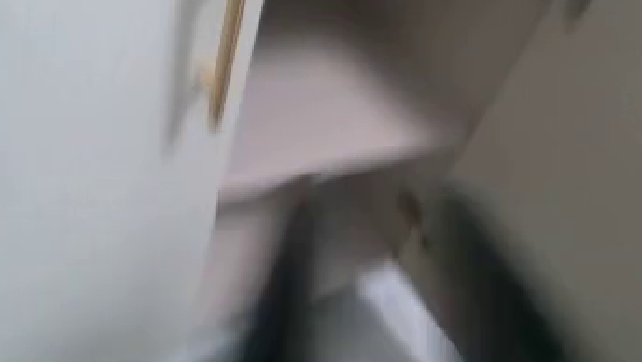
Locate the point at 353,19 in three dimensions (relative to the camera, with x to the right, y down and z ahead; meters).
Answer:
(0.052, -0.247, 0.946)

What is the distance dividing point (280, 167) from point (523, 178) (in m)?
0.305

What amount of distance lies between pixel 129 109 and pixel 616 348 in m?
0.625

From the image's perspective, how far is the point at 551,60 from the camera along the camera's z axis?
680mm

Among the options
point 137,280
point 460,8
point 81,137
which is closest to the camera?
point 81,137

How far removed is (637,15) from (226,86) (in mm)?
424

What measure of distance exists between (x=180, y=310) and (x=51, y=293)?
0.187m

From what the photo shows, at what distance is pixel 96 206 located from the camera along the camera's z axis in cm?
47.5

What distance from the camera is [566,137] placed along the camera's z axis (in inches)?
27.22

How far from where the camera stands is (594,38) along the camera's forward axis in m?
0.639

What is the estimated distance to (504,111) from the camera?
74.3 cm

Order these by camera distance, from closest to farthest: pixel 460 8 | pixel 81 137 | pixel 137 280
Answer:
pixel 81 137, pixel 137 280, pixel 460 8

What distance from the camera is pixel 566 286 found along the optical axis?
2.446 ft

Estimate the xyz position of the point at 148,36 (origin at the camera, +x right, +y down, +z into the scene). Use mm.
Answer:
(-107, -90, 387)

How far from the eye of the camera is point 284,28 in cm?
88.0

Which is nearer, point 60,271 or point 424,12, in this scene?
point 60,271

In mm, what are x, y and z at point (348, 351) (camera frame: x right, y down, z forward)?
(45, 277, 967)

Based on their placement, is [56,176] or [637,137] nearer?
[56,176]

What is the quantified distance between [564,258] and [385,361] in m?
0.376

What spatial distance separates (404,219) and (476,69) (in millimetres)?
272

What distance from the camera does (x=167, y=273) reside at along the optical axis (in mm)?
611

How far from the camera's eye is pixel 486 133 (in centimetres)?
77.4

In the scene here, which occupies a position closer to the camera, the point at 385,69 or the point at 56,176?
the point at 56,176
